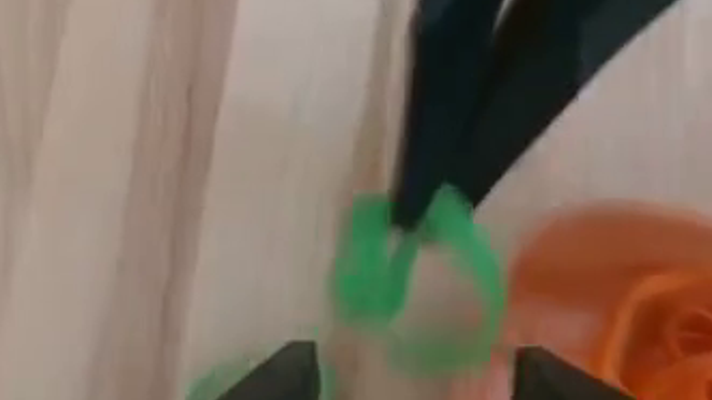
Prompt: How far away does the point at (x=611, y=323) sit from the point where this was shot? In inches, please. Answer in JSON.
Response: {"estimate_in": 7}

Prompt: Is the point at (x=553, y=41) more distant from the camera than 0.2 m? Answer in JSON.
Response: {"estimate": false}

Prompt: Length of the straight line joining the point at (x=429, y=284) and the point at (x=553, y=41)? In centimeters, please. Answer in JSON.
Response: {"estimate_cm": 10}

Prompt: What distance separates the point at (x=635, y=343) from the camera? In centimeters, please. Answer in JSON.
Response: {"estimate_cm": 17}

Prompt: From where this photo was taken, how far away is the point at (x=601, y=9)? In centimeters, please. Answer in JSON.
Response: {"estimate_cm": 10}

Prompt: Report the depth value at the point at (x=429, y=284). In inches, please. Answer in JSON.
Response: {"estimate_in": 8}

